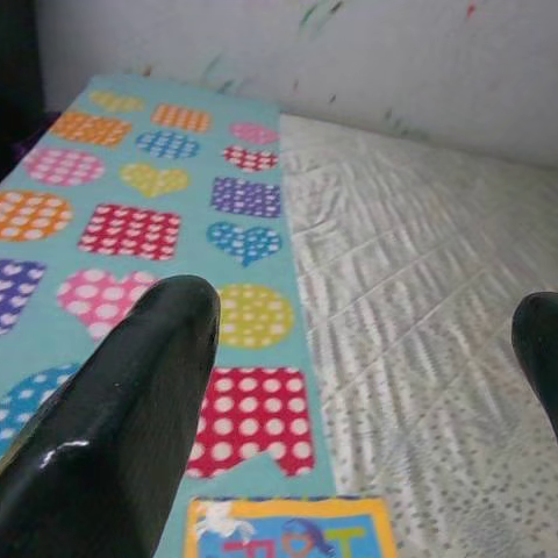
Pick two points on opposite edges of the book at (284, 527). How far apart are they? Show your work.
Physical size ≈ 18.1 cm
Endpoints: (186, 527), (390, 527)
Size in the image = 390 − 186 = 204 px
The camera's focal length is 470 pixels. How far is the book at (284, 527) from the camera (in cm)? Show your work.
Depth = focal length × physical size / size in the image = 470 × 18.1 / 204 = 41.7 cm
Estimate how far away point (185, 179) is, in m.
0.893
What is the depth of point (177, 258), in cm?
70.0
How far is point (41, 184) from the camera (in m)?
0.753
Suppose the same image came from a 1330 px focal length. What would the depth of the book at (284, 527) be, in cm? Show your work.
Depth = focal length × physical size / size in the image = 1330 × 18.1 / 204 = 118.0 cm
